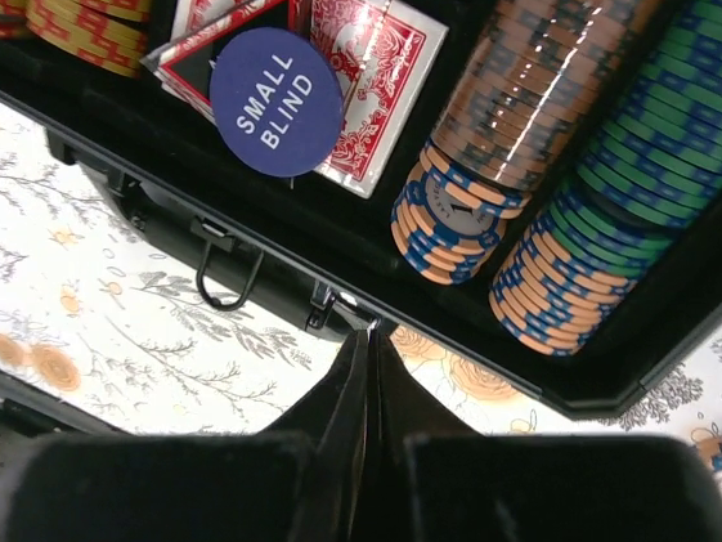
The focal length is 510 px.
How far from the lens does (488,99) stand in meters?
0.144

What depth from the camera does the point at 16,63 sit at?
0.630 ft

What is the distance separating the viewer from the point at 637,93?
139 millimetres

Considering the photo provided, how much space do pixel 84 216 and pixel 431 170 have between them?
0.206 metres

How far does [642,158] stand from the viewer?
5.41 inches

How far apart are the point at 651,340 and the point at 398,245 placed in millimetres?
90

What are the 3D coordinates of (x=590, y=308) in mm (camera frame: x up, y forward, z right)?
(-12, 161, 74)

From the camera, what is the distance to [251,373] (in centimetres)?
29.0

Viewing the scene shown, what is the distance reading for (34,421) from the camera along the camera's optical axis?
0.385 meters

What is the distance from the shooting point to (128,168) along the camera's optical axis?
18.6cm

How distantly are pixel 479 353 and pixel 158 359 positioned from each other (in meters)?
0.214

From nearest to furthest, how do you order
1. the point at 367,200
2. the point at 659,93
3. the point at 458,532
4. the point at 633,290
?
the point at 458,532
the point at 659,93
the point at 633,290
the point at 367,200

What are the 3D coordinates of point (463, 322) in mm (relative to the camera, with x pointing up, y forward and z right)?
(-19, 181, 37)

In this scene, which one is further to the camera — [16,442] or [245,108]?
[16,442]

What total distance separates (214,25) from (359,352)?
0.124m

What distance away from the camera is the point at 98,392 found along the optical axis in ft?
1.130

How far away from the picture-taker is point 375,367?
0.109 metres

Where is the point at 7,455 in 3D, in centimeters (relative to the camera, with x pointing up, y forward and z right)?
(-14.7, 40.2, -28.2)

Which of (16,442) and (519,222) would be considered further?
(16,442)

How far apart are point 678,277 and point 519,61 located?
8.6cm

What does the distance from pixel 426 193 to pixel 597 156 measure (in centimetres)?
5.4

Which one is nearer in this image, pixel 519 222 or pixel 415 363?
pixel 519 222

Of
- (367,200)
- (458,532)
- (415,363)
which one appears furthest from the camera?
(415,363)
